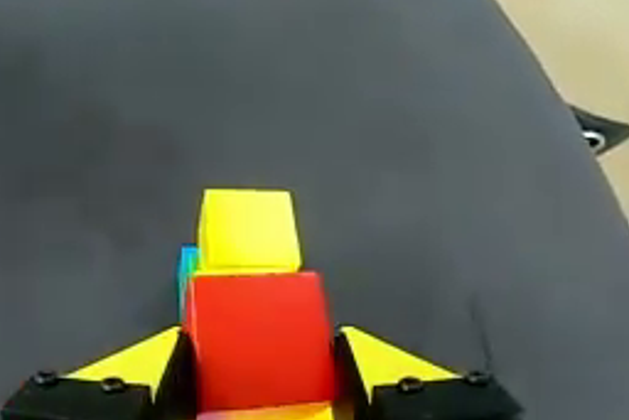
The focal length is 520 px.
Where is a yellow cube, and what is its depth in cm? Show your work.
Position in the image: (246, 224)
Edges: (200, 230), (296, 230)
Apparent size = 296 − 200 = 96 px
Physical size ≈ 3.1 cm
Depth = focal length × physical size / apparent size = 520 × 3.1 / 96 = 16.8 cm
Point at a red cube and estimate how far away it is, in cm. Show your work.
Position in the image: (256, 330)
Edges: (196, 343), (331, 334)
Apparent size = √((331 − 196)² + (343 − 334)²) = 135 px
Physical size ≈ 3.2 cm
Depth = focal length × physical size / apparent size = 520 × 3.2 / 135 = 12.3 cm
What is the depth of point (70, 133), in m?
0.287
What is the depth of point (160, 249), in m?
0.253
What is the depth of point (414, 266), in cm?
27.7
